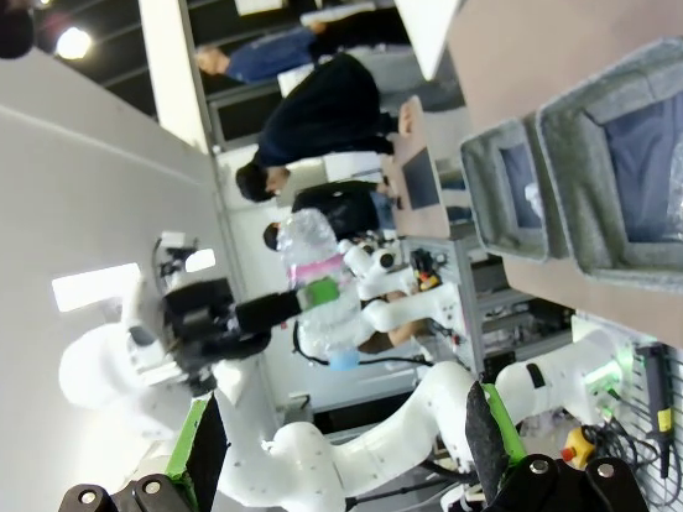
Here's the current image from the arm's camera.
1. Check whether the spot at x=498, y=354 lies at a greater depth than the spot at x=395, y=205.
nope
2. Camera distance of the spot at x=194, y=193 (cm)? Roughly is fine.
Depth: 469 cm.
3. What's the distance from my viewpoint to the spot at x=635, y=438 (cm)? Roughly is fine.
Depth: 71 cm.
